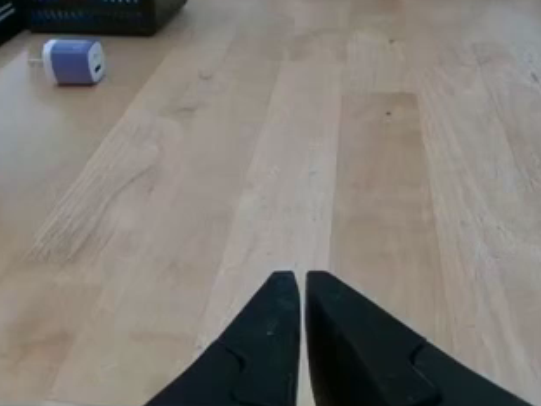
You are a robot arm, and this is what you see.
1. For this image, is the spot at (104, 236) less than 54 centimetres away from the camera? Reply YES or NO.
YES
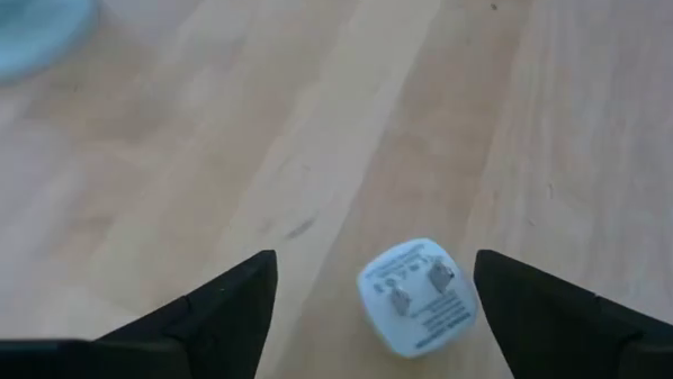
2. For this image, is the spot at (65, 216) less than 7.3 centimetres away from the camera? Reply YES or NO.
NO
